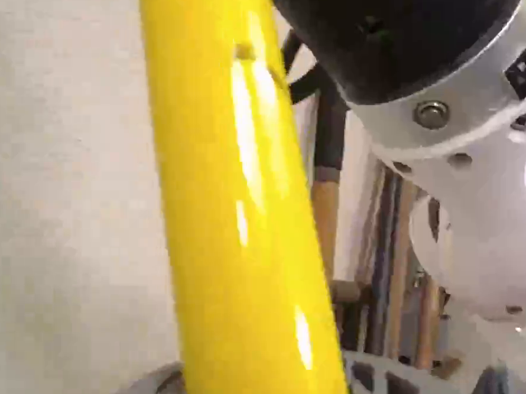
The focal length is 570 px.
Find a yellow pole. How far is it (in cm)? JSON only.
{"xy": [265, 379], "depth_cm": 8.6}
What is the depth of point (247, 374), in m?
0.086
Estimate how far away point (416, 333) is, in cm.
99.8
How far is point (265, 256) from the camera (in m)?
0.089
